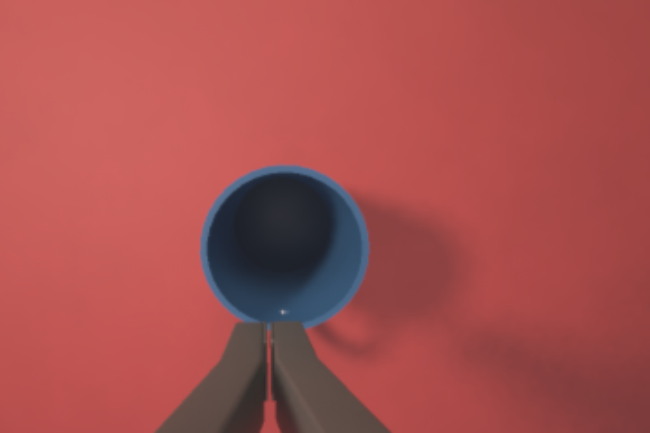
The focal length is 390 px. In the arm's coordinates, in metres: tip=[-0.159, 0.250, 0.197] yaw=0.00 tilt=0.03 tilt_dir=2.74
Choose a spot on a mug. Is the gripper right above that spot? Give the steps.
Mug: pixel (284, 246)
Where the gripper would land: (273, 258)
Error right in the image ~ 0.008 m
Error up in the image ~ 0.009 m
Image right, in the arm's axes = (cos(yaw), sin(yaw)) = (cos(0.00), sin(0.00)) = (1.000, 0.000)
Image up, in the arm's axes = (-sin(yaw), cos(yaw)) = (0.000, 1.000)
Move = error right * image right + error up * image up = 0.008 * (1.000, 0.000) + 0.009 * (0.000, 1.000) = (0.008, 0.009) m
New position = tip + move = (-0.159, 0.250) + (0.008, 0.009) = (-0.151, 0.259) m
Distance to move = sqrt(0.008**2 + 0.009**2) = 0.012 m
Lined up (within 0.02 m)? 0.012 < 0.02, so yes
